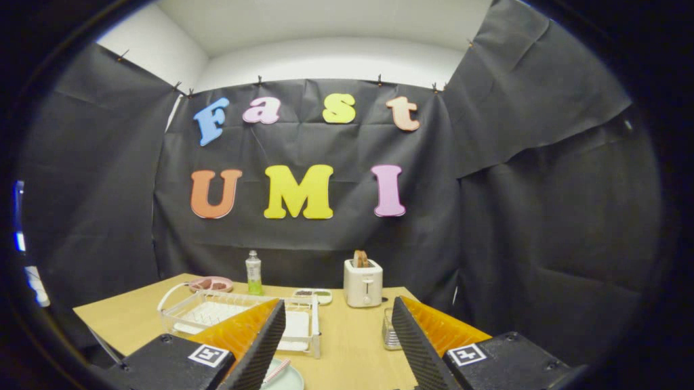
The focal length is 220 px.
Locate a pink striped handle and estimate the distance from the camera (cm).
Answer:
[276, 370], 25.7 cm

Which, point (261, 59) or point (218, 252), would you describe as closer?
point (218, 252)

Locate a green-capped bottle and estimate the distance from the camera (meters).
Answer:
[253,273], 0.750 meters

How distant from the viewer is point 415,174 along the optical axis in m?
1.185

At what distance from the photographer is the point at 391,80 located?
4.476 feet

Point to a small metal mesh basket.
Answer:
(390, 331)

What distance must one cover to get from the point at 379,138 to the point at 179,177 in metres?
1.212

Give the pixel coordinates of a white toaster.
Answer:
(363,282)

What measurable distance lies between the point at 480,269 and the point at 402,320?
1.029m

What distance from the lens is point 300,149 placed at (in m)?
1.170

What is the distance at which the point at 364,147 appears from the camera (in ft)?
3.996

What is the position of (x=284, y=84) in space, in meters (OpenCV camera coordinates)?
(-0.410, -0.870, 1.249)

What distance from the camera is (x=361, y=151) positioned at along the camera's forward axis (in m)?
1.214

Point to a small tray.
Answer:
(321, 295)

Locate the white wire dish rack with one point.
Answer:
[220, 312]

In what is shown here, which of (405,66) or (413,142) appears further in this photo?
(405,66)

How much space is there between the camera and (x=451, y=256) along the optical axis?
1.099 meters

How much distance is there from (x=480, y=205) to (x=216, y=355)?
115.4 cm

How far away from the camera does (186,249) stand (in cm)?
93.5

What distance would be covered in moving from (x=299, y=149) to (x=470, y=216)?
3.342 feet

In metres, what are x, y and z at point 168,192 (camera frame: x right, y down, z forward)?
(-1.040, -0.050, 0.958)

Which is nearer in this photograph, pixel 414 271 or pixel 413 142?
pixel 414 271

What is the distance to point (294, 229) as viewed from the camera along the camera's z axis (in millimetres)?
1076
